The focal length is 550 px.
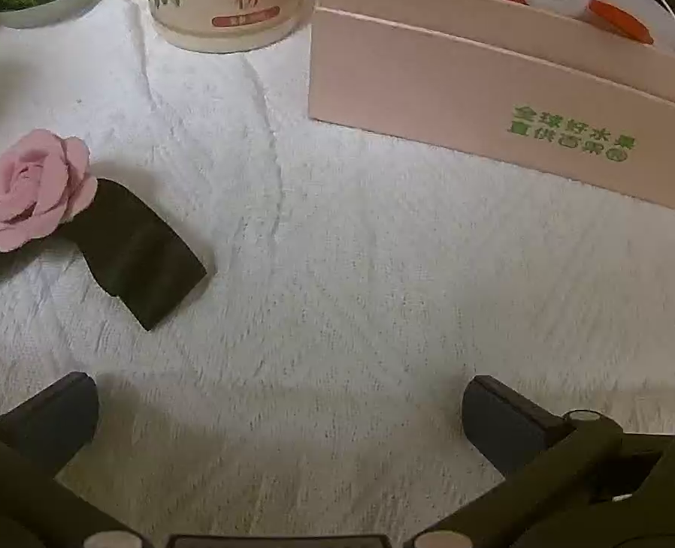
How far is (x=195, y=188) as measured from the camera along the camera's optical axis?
18.3 centimetres

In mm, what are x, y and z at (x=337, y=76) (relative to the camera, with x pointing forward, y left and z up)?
(181, -1, 66)

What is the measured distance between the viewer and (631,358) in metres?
0.164

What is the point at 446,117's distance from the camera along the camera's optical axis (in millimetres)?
186

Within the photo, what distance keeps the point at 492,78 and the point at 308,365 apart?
0.106 meters

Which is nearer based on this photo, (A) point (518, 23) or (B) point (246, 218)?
(A) point (518, 23)

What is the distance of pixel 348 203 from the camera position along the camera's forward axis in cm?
18.5

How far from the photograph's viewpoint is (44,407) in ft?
0.328

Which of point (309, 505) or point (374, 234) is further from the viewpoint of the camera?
point (374, 234)

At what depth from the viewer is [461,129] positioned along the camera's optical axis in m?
0.190

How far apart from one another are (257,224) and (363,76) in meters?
0.060

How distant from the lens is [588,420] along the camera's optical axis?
0.092 meters

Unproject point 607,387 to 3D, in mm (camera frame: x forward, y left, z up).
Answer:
(158, -84, -35)

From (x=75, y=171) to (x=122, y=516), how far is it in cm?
9.8

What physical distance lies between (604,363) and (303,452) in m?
0.097

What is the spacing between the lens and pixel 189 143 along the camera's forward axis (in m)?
0.194

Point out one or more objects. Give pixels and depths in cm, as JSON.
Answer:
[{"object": "pink box", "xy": [534, 102], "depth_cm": 17.2}]

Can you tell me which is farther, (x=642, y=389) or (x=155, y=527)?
(x=642, y=389)
